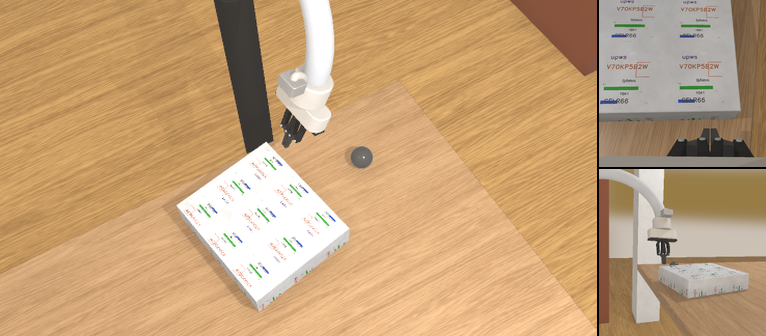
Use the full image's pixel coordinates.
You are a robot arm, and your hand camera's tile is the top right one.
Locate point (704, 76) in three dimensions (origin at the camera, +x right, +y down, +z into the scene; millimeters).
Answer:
(23, -7, 188)

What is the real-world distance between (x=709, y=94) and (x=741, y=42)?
12.0 cm

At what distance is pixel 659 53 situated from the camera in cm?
20.1

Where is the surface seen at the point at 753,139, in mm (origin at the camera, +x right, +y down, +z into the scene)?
(335, 264, 834)

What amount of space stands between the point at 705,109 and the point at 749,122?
0.08 meters

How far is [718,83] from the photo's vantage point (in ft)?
0.60

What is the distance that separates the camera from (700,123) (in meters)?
0.23

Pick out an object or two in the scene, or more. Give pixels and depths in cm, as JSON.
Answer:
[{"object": "box", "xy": [646, 61], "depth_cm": 19.9}]

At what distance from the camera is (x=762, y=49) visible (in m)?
0.99

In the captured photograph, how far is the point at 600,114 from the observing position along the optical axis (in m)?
0.19

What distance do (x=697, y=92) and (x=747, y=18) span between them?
165 millimetres

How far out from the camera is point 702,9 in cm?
21.7

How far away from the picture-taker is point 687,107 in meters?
0.18

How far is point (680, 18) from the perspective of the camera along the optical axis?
8.45 inches
